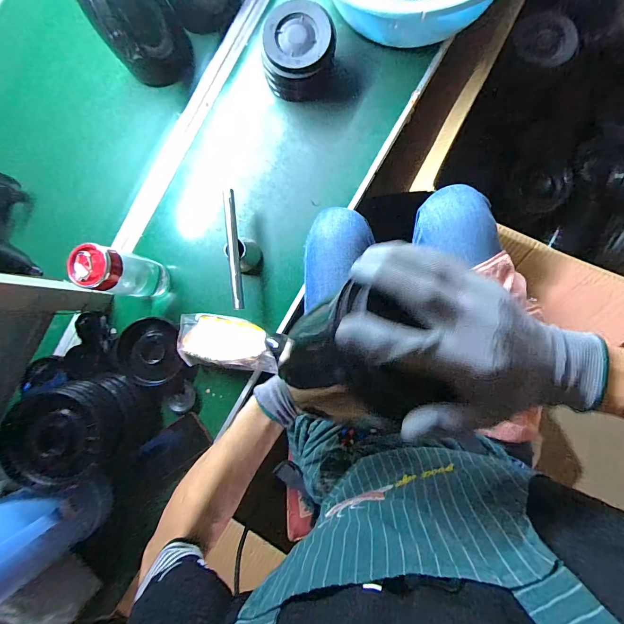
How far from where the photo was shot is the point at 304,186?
64.5 centimetres

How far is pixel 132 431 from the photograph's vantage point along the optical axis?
0.611 m

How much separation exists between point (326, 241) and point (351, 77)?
35.1cm

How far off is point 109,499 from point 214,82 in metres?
0.784

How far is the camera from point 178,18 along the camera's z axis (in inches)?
25.95

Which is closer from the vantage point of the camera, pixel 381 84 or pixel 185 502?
pixel 185 502

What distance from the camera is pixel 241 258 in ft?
1.960

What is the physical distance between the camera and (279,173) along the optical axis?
653mm

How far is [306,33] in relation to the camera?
22.57 inches

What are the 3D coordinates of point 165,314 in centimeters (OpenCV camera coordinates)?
(-28.1, 0.4, 68.3)

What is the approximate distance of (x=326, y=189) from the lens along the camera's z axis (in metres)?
0.637

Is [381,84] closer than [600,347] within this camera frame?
No

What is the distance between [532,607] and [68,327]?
0.752 meters

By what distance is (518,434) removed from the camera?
498 mm

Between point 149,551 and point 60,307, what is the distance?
0.457m

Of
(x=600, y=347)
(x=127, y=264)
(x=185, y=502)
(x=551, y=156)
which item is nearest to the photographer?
(x=600, y=347)

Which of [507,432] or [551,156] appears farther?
[551,156]

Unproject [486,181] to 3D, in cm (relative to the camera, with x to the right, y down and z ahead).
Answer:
(37.3, -27.9, 76.0)

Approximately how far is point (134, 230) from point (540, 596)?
0.758 meters

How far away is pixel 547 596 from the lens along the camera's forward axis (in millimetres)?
201

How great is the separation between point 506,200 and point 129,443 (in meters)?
0.888

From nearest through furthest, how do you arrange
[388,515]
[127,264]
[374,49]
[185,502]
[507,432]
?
[388,515] → [185,502] → [507,432] → [127,264] → [374,49]

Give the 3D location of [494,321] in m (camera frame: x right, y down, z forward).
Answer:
(0.117, 0.006, 0.228)
